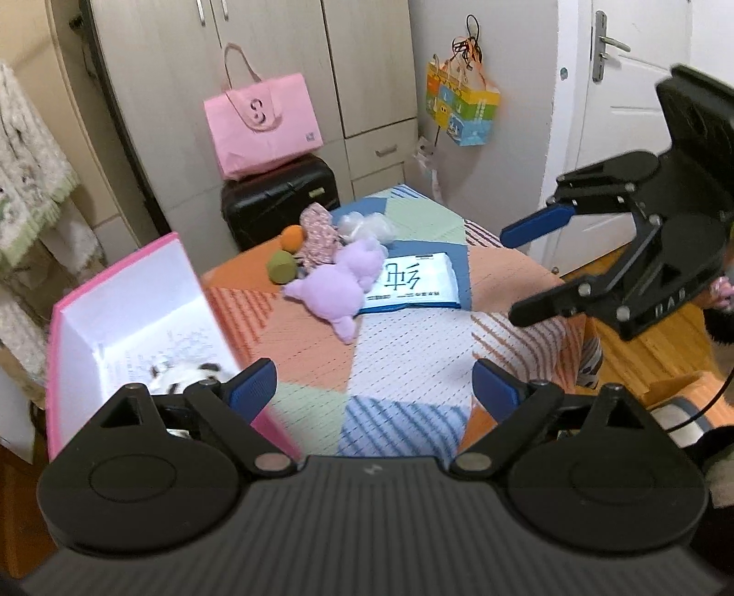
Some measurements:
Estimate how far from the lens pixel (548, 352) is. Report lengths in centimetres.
32.2
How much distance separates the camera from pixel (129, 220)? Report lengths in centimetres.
100.1
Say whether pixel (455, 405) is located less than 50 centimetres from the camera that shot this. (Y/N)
Y
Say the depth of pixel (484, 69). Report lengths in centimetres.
84.4
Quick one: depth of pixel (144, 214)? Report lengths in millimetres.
1116
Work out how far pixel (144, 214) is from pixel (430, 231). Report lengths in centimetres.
117.6
